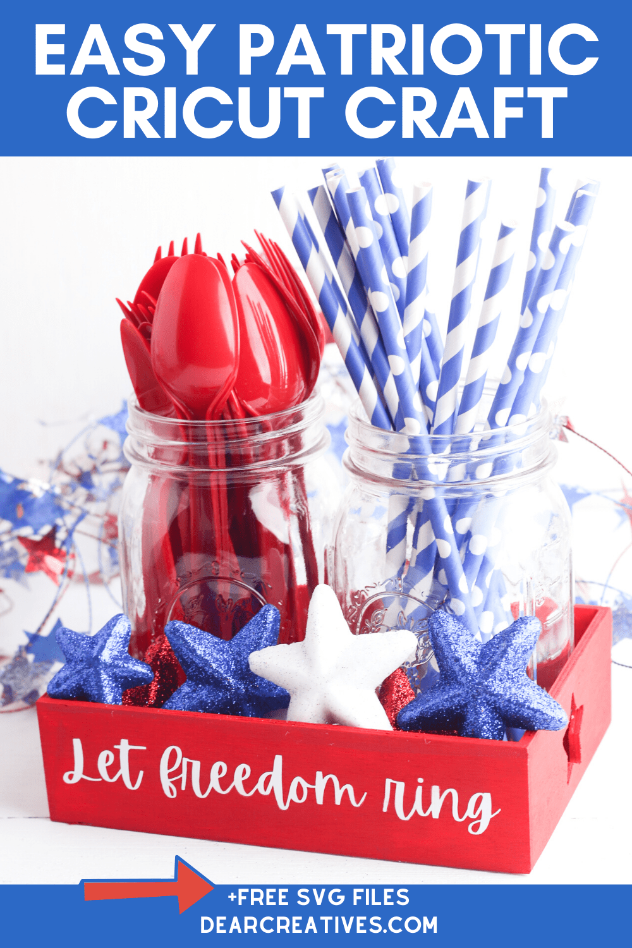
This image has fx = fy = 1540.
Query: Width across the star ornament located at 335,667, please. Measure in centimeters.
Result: 5.3 cm
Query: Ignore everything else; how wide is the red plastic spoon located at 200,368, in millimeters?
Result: 29 mm
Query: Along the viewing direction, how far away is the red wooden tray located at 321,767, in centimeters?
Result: 52.4 cm
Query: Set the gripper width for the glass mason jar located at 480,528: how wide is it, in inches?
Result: 3.7 in
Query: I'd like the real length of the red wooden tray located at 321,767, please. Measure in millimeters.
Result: 184 mm
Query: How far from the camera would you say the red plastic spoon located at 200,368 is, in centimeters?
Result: 54.2 cm
